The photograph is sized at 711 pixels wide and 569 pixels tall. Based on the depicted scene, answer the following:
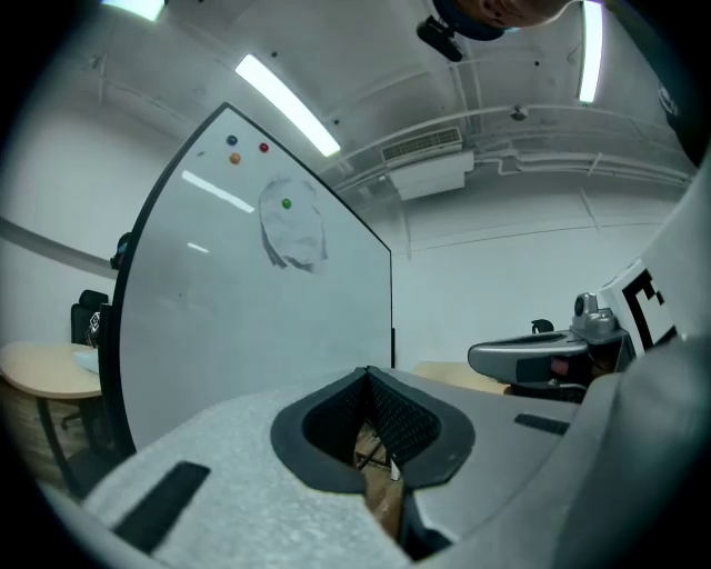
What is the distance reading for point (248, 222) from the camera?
14.48 inches

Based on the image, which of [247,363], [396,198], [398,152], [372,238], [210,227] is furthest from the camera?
[396,198]

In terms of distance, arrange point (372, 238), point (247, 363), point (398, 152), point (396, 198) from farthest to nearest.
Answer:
point (396, 198) → point (398, 152) → point (372, 238) → point (247, 363)

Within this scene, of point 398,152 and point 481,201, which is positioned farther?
point 481,201

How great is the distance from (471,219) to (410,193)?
866 millimetres

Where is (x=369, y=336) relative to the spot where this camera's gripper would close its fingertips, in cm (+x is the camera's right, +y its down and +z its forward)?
(4.3, 21.4, 74.1)

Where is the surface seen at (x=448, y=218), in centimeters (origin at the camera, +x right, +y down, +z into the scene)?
(118.2, -88.9, 200.7)

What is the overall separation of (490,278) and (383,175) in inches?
74.04

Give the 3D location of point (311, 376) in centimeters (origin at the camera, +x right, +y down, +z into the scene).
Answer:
(-15.5, 29.6, 49.5)

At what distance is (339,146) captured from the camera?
4.660 ft

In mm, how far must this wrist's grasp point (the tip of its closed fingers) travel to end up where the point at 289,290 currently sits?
417

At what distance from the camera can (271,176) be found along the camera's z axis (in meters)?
0.42

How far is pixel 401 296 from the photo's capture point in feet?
6.91

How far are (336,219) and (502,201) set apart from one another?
7.624ft

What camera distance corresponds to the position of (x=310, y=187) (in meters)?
0.54

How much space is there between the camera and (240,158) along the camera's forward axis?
1.095ft

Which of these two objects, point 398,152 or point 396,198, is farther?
point 396,198

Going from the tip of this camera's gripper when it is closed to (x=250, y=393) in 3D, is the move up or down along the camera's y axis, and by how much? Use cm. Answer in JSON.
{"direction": "down", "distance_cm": 21.0}

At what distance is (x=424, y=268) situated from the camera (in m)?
2.04

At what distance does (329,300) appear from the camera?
2.018 ft

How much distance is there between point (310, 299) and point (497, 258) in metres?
2.07

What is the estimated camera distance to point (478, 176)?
1.88m

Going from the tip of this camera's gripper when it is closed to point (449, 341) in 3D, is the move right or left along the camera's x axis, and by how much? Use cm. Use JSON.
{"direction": "right", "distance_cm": 99.3}

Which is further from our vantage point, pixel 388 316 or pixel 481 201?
pixel 481 201

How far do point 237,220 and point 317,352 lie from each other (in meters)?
0.46

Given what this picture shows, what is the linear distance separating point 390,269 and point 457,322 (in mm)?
1127

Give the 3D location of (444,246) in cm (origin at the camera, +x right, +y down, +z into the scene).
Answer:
(107.8, -49.0, 196.5)
